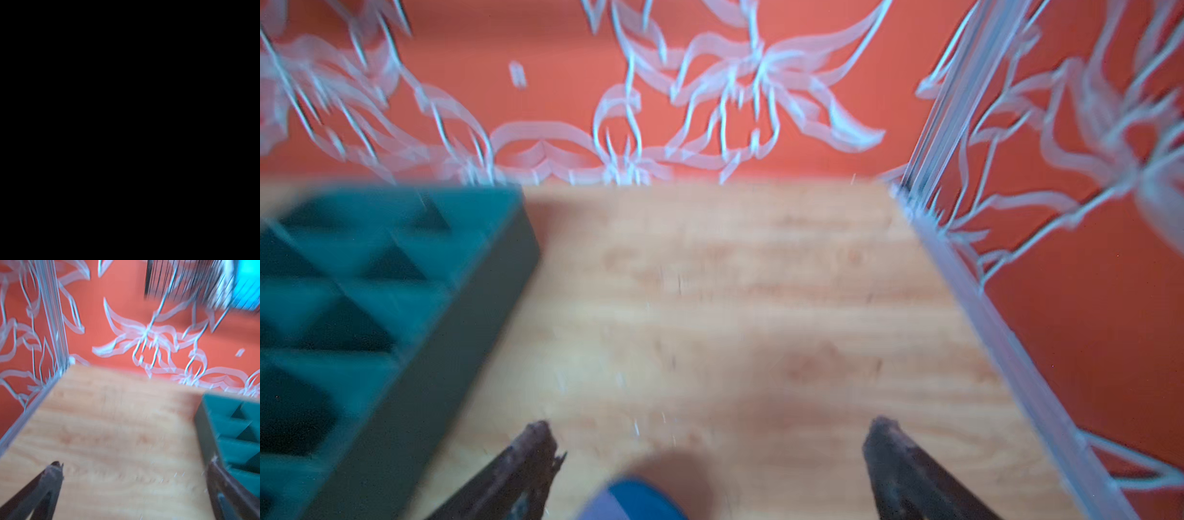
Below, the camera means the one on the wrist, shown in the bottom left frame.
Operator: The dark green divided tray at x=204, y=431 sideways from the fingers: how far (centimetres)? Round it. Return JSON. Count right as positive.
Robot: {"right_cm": 18}
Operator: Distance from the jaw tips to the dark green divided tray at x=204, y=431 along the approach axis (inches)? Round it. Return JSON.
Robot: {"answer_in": 8}
